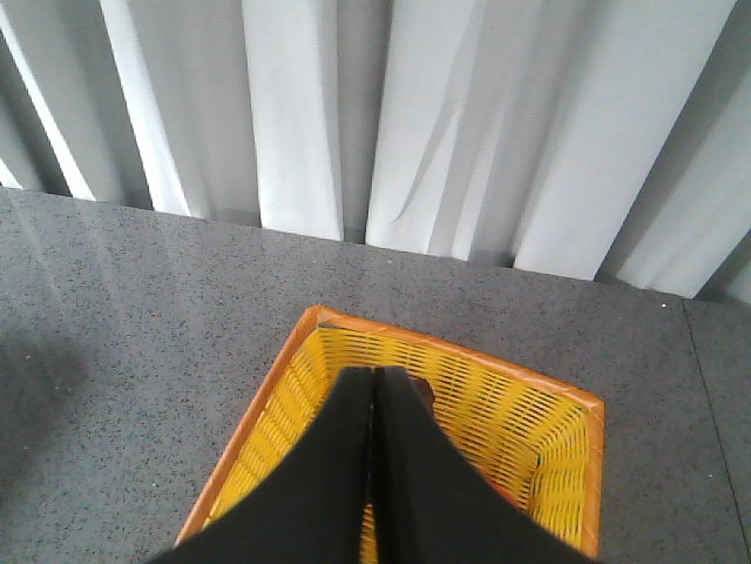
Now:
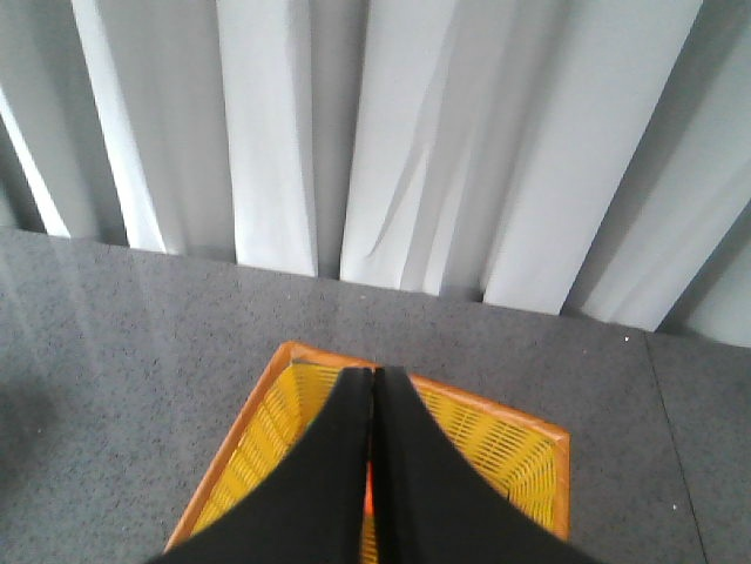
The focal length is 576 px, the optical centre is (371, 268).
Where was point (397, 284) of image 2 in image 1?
[425, 248]
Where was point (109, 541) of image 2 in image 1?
[139, 498]
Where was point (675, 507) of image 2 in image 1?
[711, 475]
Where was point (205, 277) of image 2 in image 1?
[231, 241]
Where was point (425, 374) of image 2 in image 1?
[453, 339]
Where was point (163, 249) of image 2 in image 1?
[188, 212]
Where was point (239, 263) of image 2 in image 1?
[264, 227]
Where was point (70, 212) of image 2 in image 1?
[95, 174]
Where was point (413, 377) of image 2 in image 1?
[442, 341]
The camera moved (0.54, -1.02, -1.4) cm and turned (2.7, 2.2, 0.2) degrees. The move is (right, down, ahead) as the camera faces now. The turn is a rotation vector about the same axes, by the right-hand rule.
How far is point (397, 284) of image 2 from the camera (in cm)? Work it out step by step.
Same point in image 1: (425, 248)
Lens distortion: small
Corrected for the turn = (425, 248) rotated by (-2.7, -2.2, -0.2) degrees = (403, 275)
Parallax in y = 275 - 284 = -9 px, too small to triangulate
Depth by eye ≈ 70.9 cm
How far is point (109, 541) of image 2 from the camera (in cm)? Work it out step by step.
Same point in image 1: (139, 498)
Lens distortion: small
Corrected for the turn = (139, 498) rotated by (-2.7, -2.2, -0.2) degrees = (109, 535)
Parallax in y = 535 - 541 = -6 px, too small to triangulate
Depth by eye ≈ 48.8 cm
